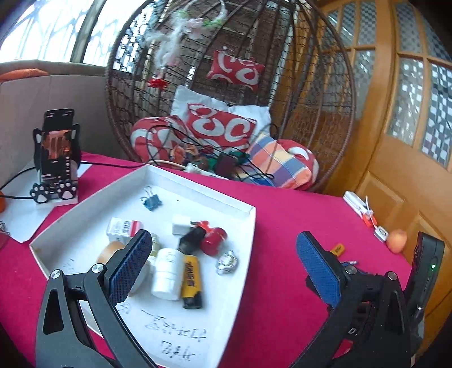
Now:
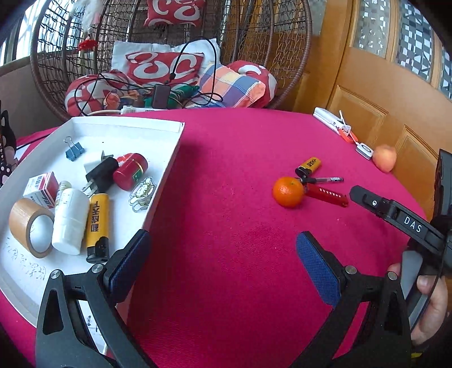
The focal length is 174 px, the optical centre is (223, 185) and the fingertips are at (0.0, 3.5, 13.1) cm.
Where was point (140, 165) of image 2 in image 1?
[224, 238]
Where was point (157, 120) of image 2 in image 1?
[231, 198]
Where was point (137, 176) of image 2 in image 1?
[220, 247]
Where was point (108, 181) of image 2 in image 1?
[194, 245]
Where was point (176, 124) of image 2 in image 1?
[248, 206]
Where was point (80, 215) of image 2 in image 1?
[180, 272]
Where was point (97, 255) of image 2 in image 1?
[193, 304]
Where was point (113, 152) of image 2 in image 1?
[190, 214]
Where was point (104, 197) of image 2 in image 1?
[195, 259]
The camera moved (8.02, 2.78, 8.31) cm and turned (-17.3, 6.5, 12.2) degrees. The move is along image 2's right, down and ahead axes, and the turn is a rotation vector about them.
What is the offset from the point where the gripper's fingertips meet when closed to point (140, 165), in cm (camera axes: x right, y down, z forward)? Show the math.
In image 1: (224, 238)
Lens distortion: too large to triangulate
Depth by eye ≈ 18.9 cm
Right of the camera ≈ -9.9 cm
Down from the camera ≈ -2.4 cm
Offset = (right, down, depth) - fingertips = (-9.9, -2.4, 18.9) - (0.0, 3.5, 13.1) = (-9.9, -5.9, 5.8) cm
Would closing now pinch that exact spot? no
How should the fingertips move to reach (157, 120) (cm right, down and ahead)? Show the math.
In image 1: (231, 198)
Lens distortion: too large to triangulate
Depth by eye ≈ 25.2 cm
Right of the camera ≈ -10.6 cm
Down from the camera ≈ -10.4 cm
Offset = (right, down, depth) - fingertips = (-10.6, -10.4, 25.2) - (0.0, 3.5, 13.1) = (-10.6, -13.9, 12.1) cm
Would closing now pinch that exact spot? no
